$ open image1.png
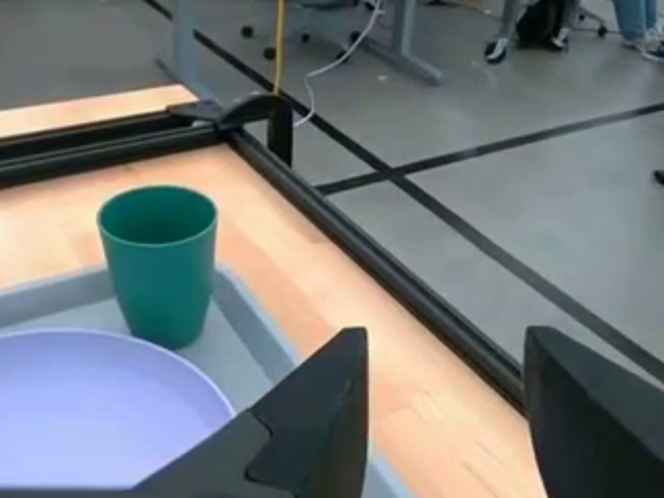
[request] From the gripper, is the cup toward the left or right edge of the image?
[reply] left
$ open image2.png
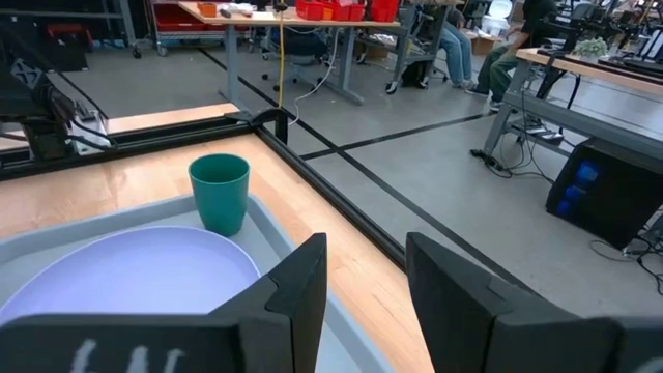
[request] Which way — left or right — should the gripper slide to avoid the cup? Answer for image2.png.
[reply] right
